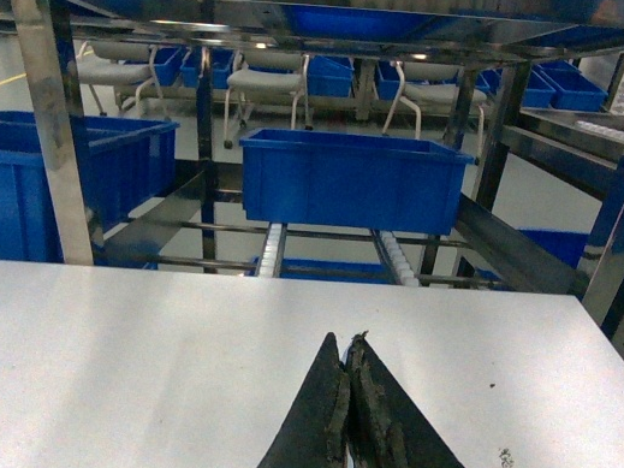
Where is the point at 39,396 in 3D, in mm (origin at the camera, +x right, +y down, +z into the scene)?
(-240, 143, 415)

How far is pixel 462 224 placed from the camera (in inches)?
42.42

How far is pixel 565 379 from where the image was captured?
47.7 cm

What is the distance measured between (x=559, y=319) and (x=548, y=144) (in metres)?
0.518

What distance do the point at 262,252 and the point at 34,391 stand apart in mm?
497

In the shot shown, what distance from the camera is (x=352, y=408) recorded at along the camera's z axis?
0.080 m

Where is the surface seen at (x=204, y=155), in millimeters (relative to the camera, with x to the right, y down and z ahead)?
(-283, -207, 1263)

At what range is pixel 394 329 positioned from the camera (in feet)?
1.734

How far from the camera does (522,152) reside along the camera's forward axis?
3.559 ft

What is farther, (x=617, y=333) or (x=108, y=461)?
(x=617, y=333)

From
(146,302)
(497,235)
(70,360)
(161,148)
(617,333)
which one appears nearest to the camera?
(70,360)

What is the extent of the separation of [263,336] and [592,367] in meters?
0.338

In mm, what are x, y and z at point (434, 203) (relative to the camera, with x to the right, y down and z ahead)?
(254, -63, 1008)

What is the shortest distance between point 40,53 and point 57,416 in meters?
0.347

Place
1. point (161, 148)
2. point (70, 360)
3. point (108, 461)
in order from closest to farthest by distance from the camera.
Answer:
point (108, 461) → point (70, 360) → point (161, 148)

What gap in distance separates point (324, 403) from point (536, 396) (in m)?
0.451

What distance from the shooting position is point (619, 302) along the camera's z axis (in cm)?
66.2

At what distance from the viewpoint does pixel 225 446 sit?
0.383 meters

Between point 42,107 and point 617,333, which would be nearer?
point 42,107

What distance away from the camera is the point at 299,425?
0.072m

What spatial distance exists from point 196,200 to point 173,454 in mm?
856

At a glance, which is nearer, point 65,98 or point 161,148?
point 65,98

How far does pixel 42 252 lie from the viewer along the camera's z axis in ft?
2.162
